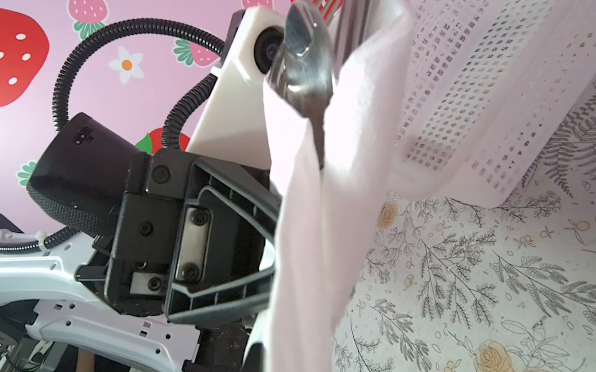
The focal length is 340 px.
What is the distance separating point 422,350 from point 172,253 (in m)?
0.293

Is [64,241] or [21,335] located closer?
[64,241]

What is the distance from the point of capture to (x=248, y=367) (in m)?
0.083

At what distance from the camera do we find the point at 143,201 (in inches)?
5.67

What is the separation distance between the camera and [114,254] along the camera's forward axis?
0.465 ft

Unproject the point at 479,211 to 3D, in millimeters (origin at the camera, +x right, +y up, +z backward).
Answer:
(187, -23, -366)

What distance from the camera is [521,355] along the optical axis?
10.92 inches

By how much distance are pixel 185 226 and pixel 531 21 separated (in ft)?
1.555

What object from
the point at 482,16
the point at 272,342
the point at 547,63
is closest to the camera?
the point at 272,342

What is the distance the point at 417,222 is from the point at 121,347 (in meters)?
0.382

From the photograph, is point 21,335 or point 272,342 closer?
point 272,342

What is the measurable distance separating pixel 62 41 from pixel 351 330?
661 mm

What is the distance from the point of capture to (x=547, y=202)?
0.313 meters

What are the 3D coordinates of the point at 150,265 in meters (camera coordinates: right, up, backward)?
(-0.066, -0.033, -0.150)

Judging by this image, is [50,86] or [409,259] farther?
[50,86]

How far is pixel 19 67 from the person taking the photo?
0.571 meters

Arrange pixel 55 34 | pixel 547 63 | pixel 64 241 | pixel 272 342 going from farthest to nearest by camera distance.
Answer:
pixel 55 34
pixel 64 241
pixel 547 63
pixel 272 342

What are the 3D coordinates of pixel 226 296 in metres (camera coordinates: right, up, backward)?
(-0.025, -0.036, -0.120)

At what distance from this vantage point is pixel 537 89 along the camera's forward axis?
28.3cm

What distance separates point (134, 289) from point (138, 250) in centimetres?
1.8

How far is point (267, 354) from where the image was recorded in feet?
0.204

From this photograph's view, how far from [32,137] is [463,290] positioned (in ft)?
2.383

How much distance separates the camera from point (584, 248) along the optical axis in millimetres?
274
